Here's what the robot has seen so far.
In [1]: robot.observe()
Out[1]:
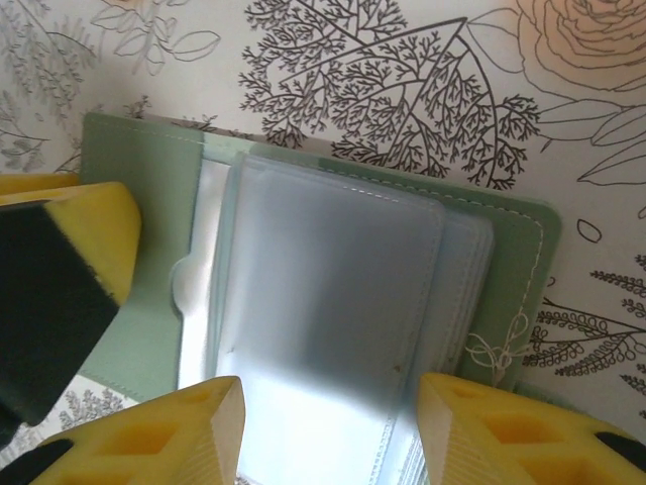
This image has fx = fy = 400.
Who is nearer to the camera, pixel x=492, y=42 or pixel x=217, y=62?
pixel x=492, y=42
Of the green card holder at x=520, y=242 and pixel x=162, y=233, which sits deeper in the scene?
pixel x=162, y=233
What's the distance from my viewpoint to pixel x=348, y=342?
around 10.5 cm
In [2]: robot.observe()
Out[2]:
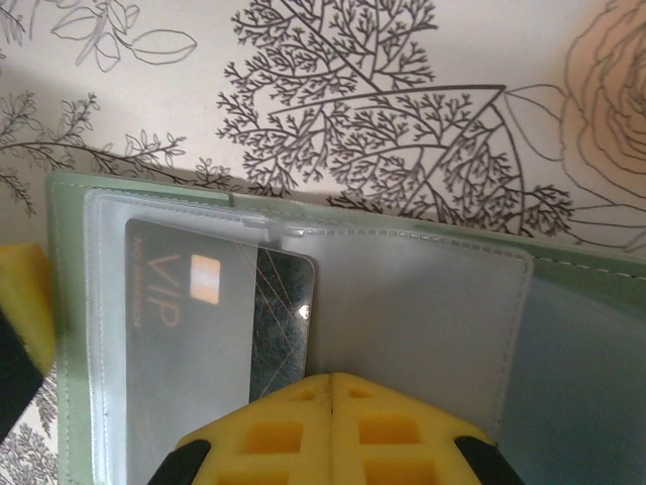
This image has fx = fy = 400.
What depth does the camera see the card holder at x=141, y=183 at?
around 10.6 cm
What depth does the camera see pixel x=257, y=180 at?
around 9.6 cm
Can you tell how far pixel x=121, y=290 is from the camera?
around 11.6 cm
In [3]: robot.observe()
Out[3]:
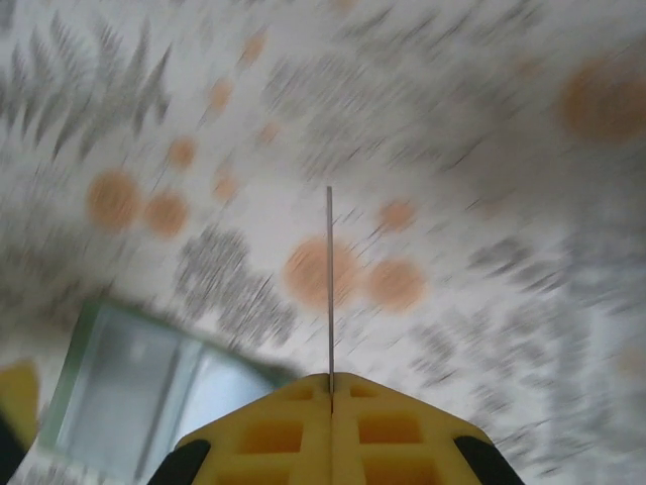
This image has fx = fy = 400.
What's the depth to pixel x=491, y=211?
around 20.8 cm
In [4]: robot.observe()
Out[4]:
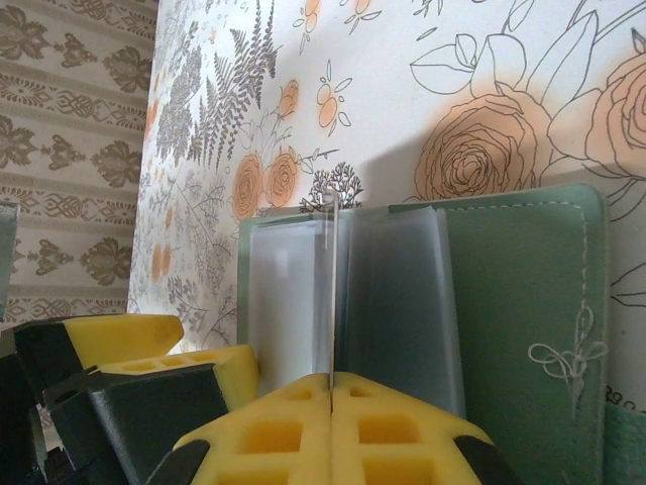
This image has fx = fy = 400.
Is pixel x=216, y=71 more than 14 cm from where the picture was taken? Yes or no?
yes
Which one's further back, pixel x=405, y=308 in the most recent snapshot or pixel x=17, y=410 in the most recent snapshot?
pixel x=17, y=410 in the most recent snapshot
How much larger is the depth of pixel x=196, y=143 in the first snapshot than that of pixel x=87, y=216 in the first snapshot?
around 2.1 cm
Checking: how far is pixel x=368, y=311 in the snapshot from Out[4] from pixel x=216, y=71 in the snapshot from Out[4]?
around 24.6 cm
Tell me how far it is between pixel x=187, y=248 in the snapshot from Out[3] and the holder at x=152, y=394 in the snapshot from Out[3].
around 9.4 cm
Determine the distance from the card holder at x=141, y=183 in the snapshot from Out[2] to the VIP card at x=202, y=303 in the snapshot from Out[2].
around 3.6 cm
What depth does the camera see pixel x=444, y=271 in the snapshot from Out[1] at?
around 9.2 cm
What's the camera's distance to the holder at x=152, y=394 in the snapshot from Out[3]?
around 24.3 cm
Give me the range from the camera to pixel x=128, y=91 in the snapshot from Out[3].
around 25.8 cm
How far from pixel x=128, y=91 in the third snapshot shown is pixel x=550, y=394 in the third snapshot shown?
around 30.7 cm
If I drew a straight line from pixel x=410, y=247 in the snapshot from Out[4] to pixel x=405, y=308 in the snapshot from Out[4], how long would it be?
around 1.6 cm
